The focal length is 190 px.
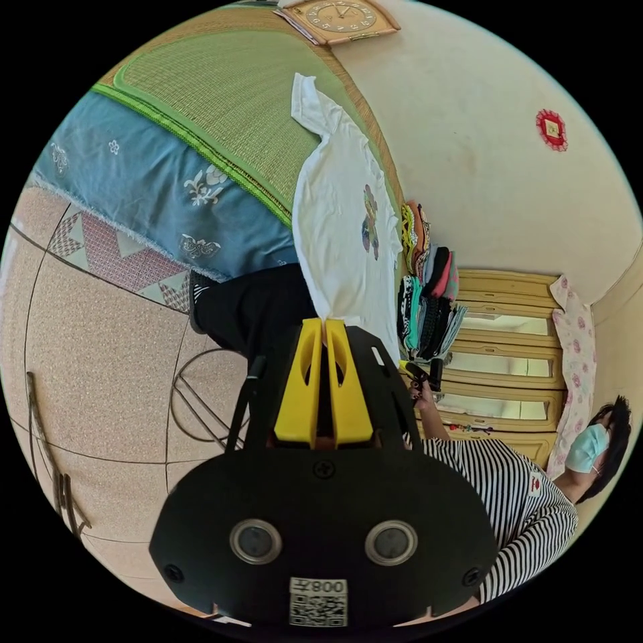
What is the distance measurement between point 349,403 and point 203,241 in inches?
17.22

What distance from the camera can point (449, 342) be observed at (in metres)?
1.299

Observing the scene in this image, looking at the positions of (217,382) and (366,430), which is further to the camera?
(217,382)

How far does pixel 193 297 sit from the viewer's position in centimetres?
67.4

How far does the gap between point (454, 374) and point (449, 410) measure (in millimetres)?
390

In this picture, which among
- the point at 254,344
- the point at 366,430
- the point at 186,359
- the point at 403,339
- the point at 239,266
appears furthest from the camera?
the point at 403,339

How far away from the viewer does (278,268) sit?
1.240ft

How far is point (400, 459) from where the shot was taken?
48mm

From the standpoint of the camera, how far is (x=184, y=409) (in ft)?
2.293

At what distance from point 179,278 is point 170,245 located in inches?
16.19

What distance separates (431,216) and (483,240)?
0.633 m

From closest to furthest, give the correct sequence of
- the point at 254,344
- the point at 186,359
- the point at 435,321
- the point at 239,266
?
the point at 254,344
the point at 239,266
the point at 186,359
the point at 435,321

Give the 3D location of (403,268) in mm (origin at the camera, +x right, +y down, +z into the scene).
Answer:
(568, -416, 1225)

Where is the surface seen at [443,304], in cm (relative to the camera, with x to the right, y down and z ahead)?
(102.7, -19.9, 141.6)

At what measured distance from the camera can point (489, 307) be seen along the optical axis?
1.545 meters

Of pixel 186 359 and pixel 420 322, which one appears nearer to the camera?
pixel 186 359

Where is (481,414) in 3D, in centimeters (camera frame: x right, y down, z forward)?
(159.8, 87.6, 137.2)

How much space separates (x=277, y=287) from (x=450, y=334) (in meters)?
1.479

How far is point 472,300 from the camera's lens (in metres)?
1.675

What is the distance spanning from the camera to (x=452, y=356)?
1710 millimetres

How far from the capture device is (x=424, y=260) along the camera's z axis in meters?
1.172

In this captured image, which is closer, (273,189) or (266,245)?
(273,189)

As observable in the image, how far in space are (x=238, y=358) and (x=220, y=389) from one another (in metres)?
0.195
